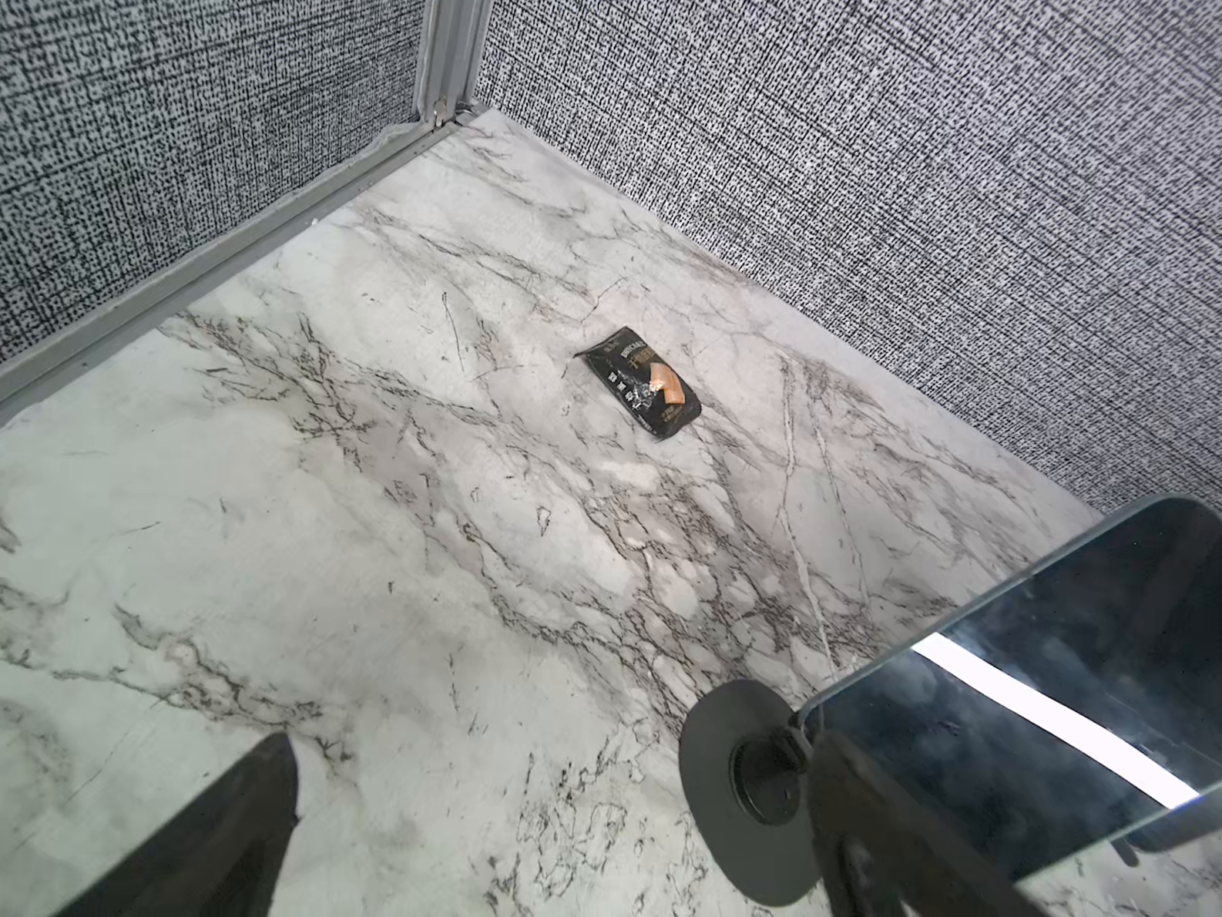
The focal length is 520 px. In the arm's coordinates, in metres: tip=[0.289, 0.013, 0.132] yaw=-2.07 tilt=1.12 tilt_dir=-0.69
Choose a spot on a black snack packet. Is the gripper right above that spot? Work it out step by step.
Black snack packet: at (659, 398)
Spot straight below the gripper: (422, 803)
Error right in the picture ≈ 0.115 m
Error up in the picture ≈ 0.201 m
Picture right, in the arm's axes = (cos(yaw), sin(yaw)) = (cos(-2.07), sin(-2.07)) = (-0.479, -0.878)
Picture up, in the arm's axes = (-sin(yaw), cos(yaw)) = (0.878, -0.479)
Move = error right × picture right + error up × picture up = 0.115 × (-0.479, -0.878) + 0.201 × (0.878, -0.479) = (0.121, -0.197) m
Target = tip + move = (0.289, 0.013) + (0.121, -0.197) = (0.410, -0.184) m
Length of the move = √(0.121² + (-0.197)²) = 0.231 m
Lined up (within 0.02 m)? 0.231 ≥ 0.02, so no
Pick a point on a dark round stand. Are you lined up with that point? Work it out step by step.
Dark round stand: at (740, 757)
Spot straight below the gripper: (422, 803)
Error right in the picture ≈ 0.143 m
Error up in the picture ≈ 0.020 m
Picture right, in the arm's axes = (cos(yaw), sin(yaw)) = (cos(-2.07), sin(-2.07)) = (-0.479, -0.878)
Picture up, in the arm's axes = (-sin(yaw), cos(yaw)) = (0.878, -0.479)
Move = error right × picture right + error up × picture up = 0.143 × (-0.479, -0.878) + 0.020 × (0.878, -0.479) = (-0.051, -0.135) m
Target = tip + move = (0.289, 0.013) + (-0.051, -0.135) = (0.238, -0.122) m
Length of the move = √((-0.051)² + (-0.135)²) = 0.144 m
Lined up (within 0.02 m)? 0.144 ≥ 0.02, so no
